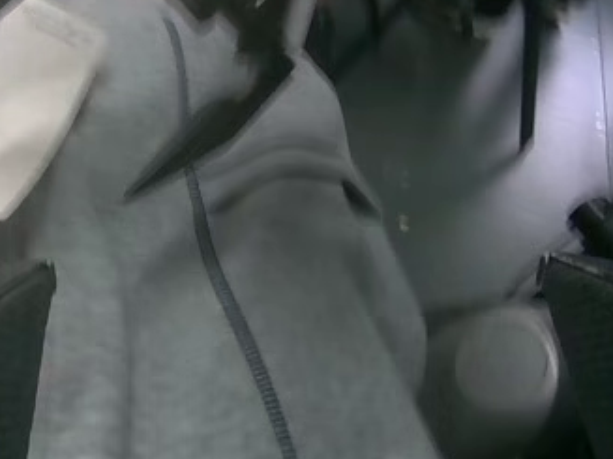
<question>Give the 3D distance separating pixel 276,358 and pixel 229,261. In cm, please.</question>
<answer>About 4.2 centimeters.</answer>
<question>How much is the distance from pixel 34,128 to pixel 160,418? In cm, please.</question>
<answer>About 11.9 centimeters.</answer>
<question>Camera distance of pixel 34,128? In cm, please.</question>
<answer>About 26.4 centimeters.</answer>
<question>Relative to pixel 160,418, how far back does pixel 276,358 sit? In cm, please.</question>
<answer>About 3.8 centimeters.</answer>
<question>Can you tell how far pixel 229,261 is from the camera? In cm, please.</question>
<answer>About 27.5 centimeters.</answer>
